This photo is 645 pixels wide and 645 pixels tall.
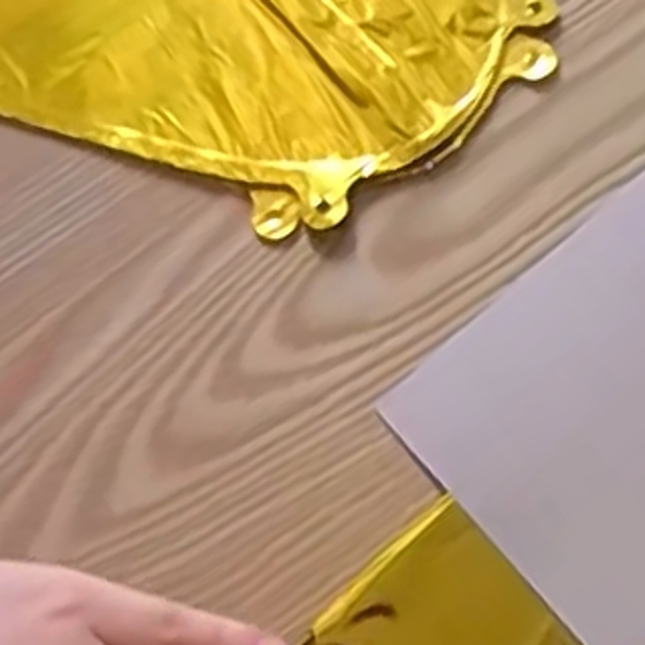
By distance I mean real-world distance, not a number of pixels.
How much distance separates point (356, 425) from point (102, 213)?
0.118 metres

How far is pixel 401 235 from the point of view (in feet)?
1.279

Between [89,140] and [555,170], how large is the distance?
0.542 feet

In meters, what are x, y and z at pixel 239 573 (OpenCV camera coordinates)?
(-0.025, 0.075, 0.363)

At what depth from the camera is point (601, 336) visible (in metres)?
0.376

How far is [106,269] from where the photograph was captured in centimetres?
39.9

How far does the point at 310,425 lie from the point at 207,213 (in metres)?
0.083

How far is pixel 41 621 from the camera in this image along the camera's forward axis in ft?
1.086

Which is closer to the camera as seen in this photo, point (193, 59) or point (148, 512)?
point (148, 512)

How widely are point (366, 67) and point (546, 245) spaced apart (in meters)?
0.092

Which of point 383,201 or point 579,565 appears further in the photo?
point 383,201

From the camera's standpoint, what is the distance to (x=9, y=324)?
15.61 inches

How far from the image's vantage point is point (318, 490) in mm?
369

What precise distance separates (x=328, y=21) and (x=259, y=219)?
8.1 cm

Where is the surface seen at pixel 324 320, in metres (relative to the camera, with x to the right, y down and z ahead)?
(0.001, -0.001, 0.384)

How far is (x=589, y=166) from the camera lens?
1.277 ft

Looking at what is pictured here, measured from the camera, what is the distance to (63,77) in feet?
1.384

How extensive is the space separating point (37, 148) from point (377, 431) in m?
0.160

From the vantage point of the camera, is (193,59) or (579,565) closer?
(579,565)

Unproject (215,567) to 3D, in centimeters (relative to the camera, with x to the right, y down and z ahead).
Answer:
(-3.2, 7.4, 36.5)

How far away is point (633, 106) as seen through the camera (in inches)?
15.53
